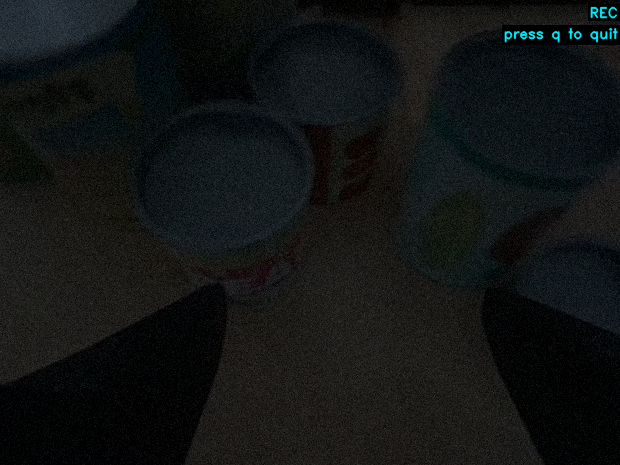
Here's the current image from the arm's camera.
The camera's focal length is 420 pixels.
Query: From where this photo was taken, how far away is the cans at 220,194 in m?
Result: About 0.139 meters
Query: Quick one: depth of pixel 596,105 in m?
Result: About 0.131 meters
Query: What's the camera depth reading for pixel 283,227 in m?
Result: About 0.131 meters
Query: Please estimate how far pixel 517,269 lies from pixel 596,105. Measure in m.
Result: About 0.063 meters
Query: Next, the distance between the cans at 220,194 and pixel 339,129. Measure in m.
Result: About 0.048 meters
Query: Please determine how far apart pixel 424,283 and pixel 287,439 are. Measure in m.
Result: About 0.083 meters
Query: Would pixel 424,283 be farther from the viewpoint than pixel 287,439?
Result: Yes
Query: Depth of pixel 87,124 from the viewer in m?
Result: About 0.139 meters
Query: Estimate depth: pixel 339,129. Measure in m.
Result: About 0.149 meters
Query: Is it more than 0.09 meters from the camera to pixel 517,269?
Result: Yes
